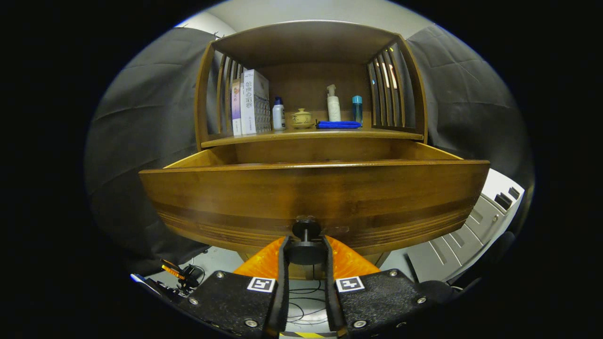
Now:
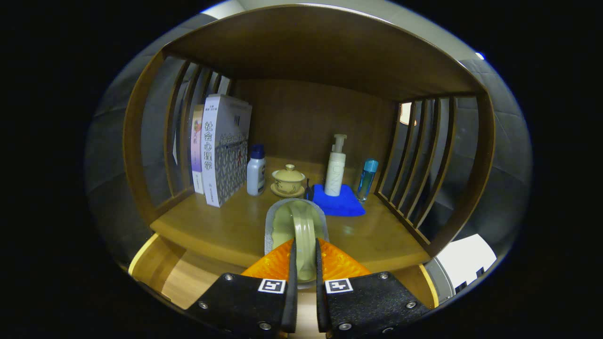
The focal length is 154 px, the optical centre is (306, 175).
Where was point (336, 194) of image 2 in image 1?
[338, 120]
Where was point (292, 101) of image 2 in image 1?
[294, 75]
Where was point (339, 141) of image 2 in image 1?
[331, 89]
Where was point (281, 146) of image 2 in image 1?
[293, 104]
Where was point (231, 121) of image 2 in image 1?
[260, 84]
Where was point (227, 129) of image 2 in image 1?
[258, 88]
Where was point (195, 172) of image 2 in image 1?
[235, 120]
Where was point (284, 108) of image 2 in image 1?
[290, 80]
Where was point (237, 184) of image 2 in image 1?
[266, 127]
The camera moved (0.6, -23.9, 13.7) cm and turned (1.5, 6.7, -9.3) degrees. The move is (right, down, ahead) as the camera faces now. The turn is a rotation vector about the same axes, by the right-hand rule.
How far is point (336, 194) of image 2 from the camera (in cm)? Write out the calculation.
Same point in image 1: (338, 120)
Lens distortion: too large to triangulate
Depth by eye ≈ 39.4 cm
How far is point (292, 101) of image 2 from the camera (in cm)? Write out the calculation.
Same point in image 1: (294, 75)
Lens distortion: too large to triangulate
Depth by eye ≈ 39.7 cm
